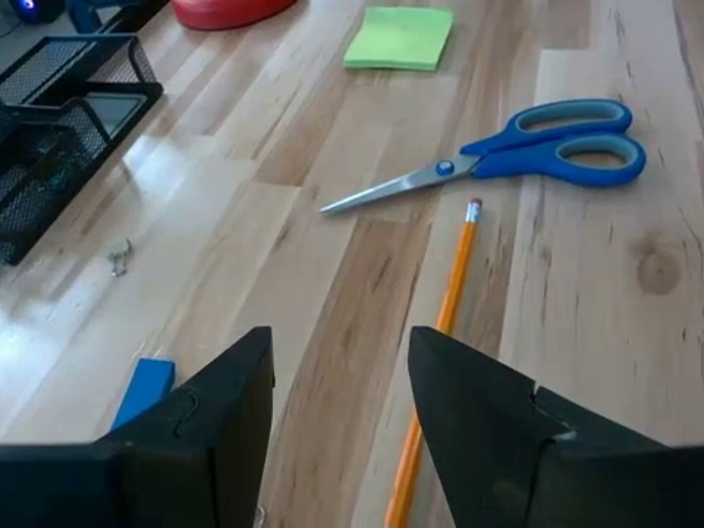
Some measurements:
After giving the photo a quarter turn to the right, is the gripper above or below the scissors seen at (527, 151)? Format: JSON
Answer:
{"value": "above"}
If the arm picks up the scissors seen at (527, 151) and sets it down on the small blue block seen at (154, 371), is its sideways motion in the image rightward? Format: JSON
Answer:
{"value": "no"}
Which side of the pencil seen at (399, 503) needs a block so the small blue block seen at (154, 371) can't slide sideways into it, right or left, from the camera's view? Format: JSON
Answer:
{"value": "left"}
Dragging both straight at the camera, does the scissors seen at (527, 151) reach it before the pencil seen at (399, 503)? Format: JSON
Answer:
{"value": "no"}
Suppose a leash fixed at the camera lets a toy go as far as the pencil seen at (399, 503) at most. Could the toy get to the scissors seen at (527, 151)? Format: JSON
Answer:
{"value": "no"}
